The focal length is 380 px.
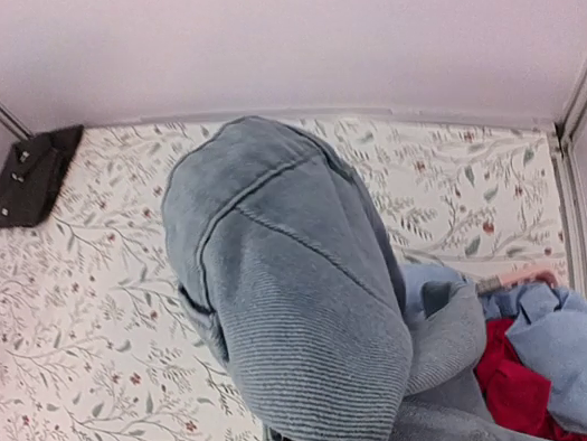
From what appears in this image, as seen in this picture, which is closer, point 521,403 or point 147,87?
point 521,403

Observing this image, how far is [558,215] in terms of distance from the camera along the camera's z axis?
41.8 centimetres

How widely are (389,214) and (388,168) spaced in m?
0.070

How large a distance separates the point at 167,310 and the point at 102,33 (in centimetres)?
44.0

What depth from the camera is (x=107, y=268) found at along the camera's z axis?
1.808ft

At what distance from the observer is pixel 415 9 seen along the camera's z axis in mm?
395

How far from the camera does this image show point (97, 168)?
0.659m

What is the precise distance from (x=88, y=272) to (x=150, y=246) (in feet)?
0.412

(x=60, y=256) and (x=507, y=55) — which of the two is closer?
(x=507, y=55)

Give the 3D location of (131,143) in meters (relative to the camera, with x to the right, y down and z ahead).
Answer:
(-0.304, -0.141, 0.662)

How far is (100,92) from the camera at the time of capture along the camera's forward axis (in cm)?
64.5

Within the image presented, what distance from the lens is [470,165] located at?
48.2 centimetres

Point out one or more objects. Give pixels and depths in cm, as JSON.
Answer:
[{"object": "soft red garment", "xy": [518, 394], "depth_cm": 28.3}]

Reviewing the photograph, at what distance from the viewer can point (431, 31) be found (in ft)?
1.371

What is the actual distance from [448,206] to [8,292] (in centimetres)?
77.8

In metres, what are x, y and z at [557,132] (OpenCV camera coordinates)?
(0.412, -0.137, 0.487)

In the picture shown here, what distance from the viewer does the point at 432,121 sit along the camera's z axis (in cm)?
52.9

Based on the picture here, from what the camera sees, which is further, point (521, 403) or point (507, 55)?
point (507, 55)
